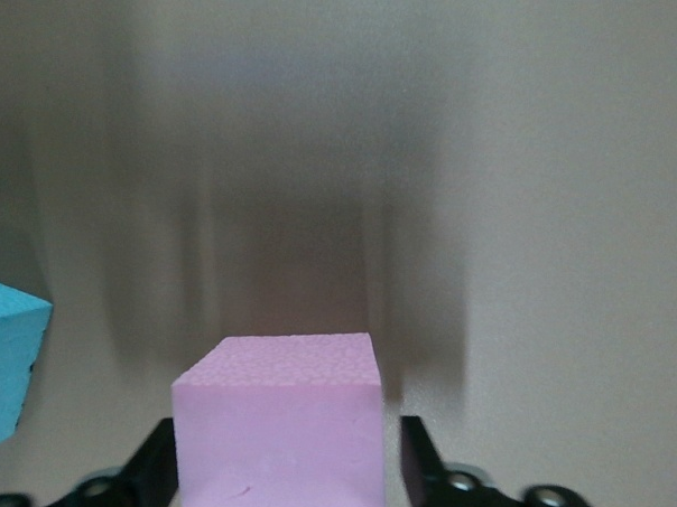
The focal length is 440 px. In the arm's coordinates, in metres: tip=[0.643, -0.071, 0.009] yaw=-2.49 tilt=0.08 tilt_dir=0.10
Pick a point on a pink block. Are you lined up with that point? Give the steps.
Pink block: at (279, 414)
Going straight down, the gripper lands at: (292, 428)
Error right in the picture ≈ 0.002 m
Error up in the picture ≈ 0.024 m
Picture right, in the arm's axes = (cos(yaw), sin(yaw)) = (cos(-2.49), sin(-2.49)) = (-0.795, -0.606)
Picture up, in the arm's axes = (-sin(yaw), cos(yaw)) = (0.606, -0.795)
Move = error right × picture right + error up × picture up = 0.002 × (-0.795, -0.606) + 0.024 × (0.606, -0.795) = (0.013, -0.020) m
New position = tip + move = (0.643, -0.071) + (0.013, -0.020) = (0.656, -0.091) m
Length of the move = √(0.013² + (-0.020)²) = 0.024 m
Lined up (within 0.02 m)? 0.024 ≥ 0.02, so no
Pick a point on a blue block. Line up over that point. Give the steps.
Blue block: at (2, 319)
Going straight down, the gripper lands at: (292, 428)
Error right in the picture ≈ -0.105 m
Error up in the picture ≈ 0.044 m
Picture right, in the arm's axes = (cos(yaw), sin(yaw)) = (cos(-2.49), sin(-2.49)) = (-0.795, -0.606)
Picture up, in the arm's axes = (-sin(yaw), cos(yaw)) = (0.606, -0.795)
Move = error right × picture right + error up × picture up = -0.105 × (-0.795, -0.606) + 0.044 × (0.606, -0.795) = (0.110, 0.029) m
New position = tip + move = (0.643, -0.071) + (0.110, 0.029) = (0.753, -0.042) m
Length of the move = √(0.110² + 0.029²) = 0.114 m
Lined up before moving (within 0.02 m)? 0.114 ≥ 0.02, so no
